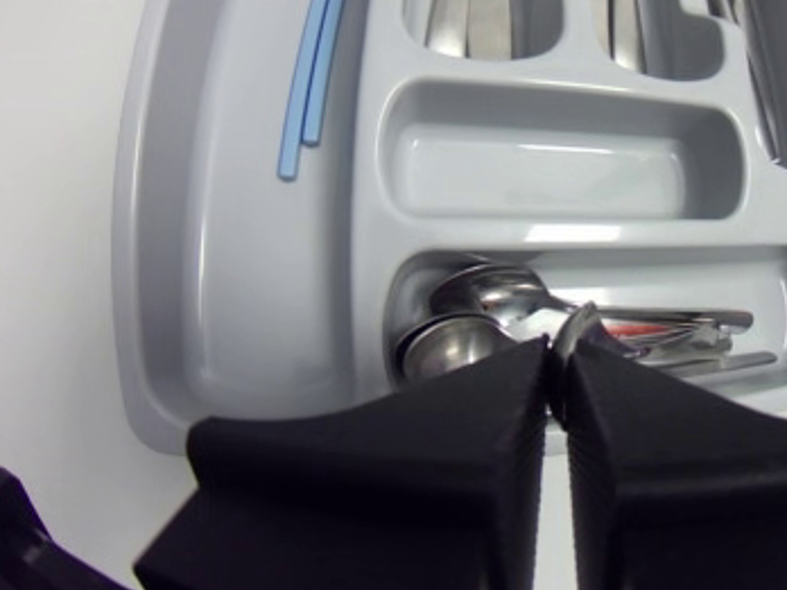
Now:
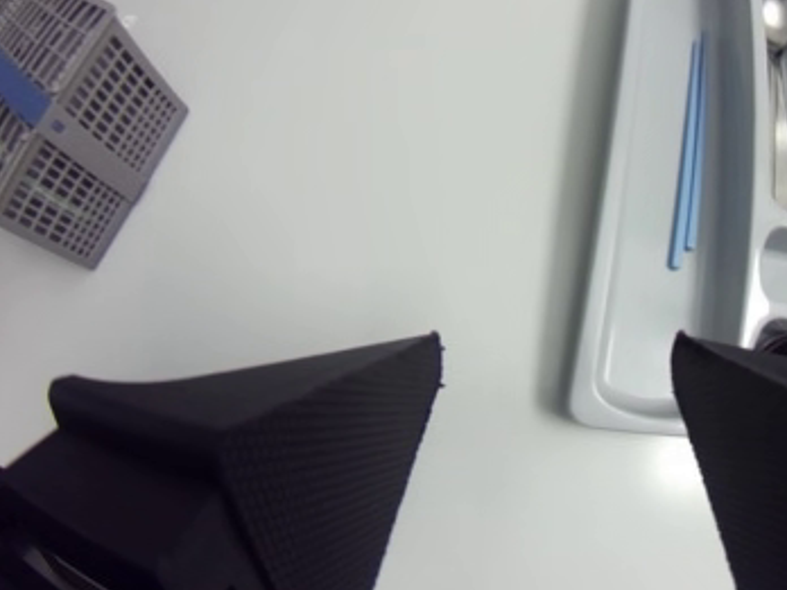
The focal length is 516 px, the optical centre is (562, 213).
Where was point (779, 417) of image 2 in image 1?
on the gripper
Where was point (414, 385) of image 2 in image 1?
on the gripper
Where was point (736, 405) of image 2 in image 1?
on the gripper
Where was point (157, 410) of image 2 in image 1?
on the gripper
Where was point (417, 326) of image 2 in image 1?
[15, 318]
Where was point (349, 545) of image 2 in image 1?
on the gripper
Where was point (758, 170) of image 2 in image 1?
out of view
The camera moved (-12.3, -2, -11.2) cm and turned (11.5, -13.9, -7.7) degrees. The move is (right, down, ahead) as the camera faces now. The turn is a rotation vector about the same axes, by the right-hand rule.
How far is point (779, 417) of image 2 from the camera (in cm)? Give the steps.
Same point in image 1: it moves with the camera, so can't triangulate
Depth ≈ 7.0 cm
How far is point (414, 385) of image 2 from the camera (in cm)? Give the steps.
Same point in image 1: it moves with the camera, so can't triangulate
Depth ≈ 9.8 cm
